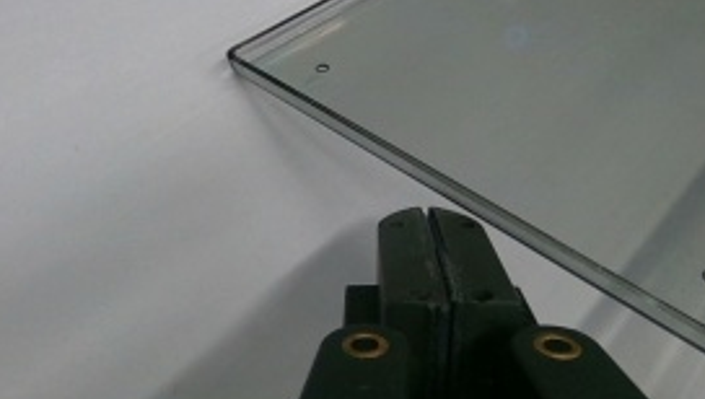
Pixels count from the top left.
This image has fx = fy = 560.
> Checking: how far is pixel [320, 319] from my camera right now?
11.1 cm
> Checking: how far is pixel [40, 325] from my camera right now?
10.4 cm
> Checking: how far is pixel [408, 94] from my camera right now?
14.5 cm
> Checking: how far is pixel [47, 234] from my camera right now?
11.3 cm
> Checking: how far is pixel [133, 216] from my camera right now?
11.7 cm
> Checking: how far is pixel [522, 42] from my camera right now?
16.1 cm
